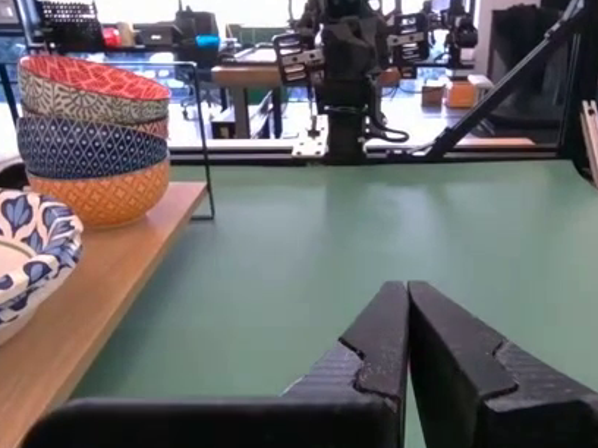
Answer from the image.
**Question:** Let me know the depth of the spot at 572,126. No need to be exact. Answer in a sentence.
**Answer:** The depth of the spot at 572,126 is 0.72 m.

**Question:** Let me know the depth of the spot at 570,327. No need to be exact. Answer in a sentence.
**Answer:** The depth of the spot at 570,327 is 0.36 m.

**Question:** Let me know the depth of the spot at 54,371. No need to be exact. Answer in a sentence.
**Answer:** The depth of the spot at 54,371 is 0.29 m.

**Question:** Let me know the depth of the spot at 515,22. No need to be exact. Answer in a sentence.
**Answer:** The depth of the spot at 515,22 is 2.91 m.

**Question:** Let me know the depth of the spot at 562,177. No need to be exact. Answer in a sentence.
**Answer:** The depth of the spot at 562,177 is 0.68 m.

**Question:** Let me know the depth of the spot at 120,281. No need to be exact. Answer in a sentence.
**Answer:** The depth of the spot at 120,281 is 0.38 m.

